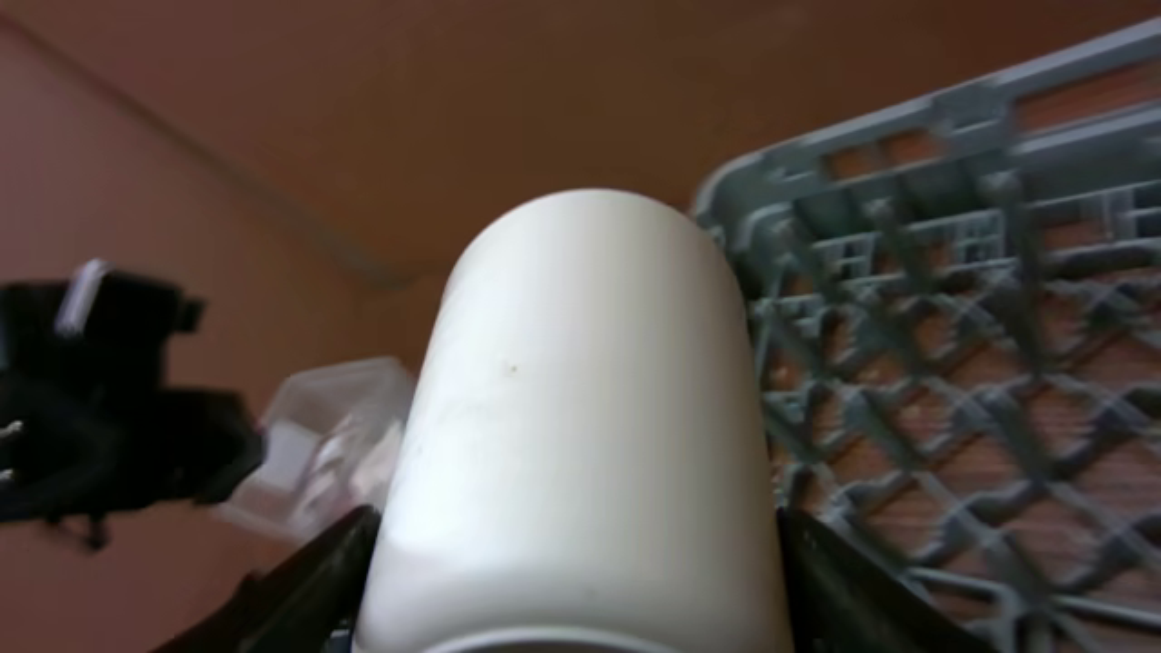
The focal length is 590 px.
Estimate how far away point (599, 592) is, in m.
0.066
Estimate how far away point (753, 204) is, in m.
0.388
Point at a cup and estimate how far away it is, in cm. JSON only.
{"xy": [581, 436], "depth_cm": 7.7}
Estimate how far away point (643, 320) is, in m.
0.091
